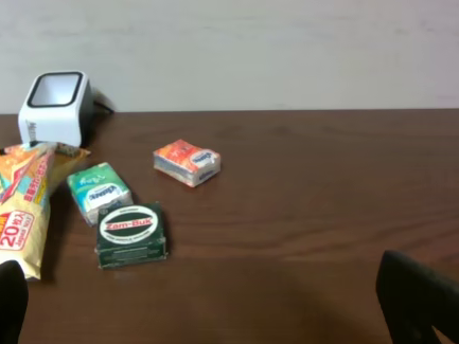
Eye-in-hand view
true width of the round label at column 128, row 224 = 5 centimetres
